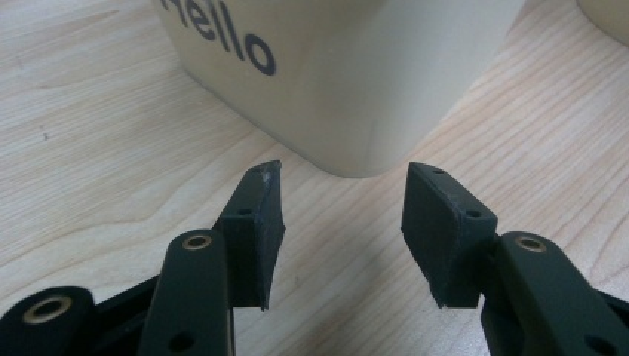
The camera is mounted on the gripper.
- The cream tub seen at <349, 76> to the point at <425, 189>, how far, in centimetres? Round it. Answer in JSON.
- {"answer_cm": 4}
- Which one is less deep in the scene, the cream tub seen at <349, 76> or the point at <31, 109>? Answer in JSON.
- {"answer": "cream tub seen at <349, 76>"}
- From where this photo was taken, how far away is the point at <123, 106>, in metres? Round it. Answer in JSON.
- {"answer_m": 0.16}
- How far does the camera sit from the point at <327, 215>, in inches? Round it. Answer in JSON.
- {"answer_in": 5}
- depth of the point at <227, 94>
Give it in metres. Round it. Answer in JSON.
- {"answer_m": 0.15}
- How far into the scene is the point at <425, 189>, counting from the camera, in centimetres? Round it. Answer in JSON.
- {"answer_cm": 9}
